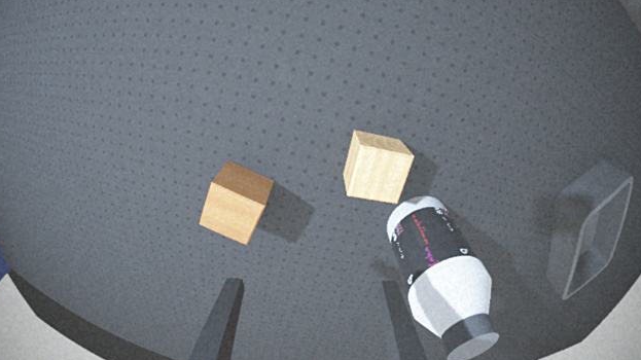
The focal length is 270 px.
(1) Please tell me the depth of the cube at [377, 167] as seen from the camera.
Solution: Around 14.7 cm
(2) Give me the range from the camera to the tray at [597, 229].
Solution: Around 21.6 cm
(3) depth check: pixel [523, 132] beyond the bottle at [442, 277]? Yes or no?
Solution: Yes
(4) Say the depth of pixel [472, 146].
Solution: Around 17.4 cm
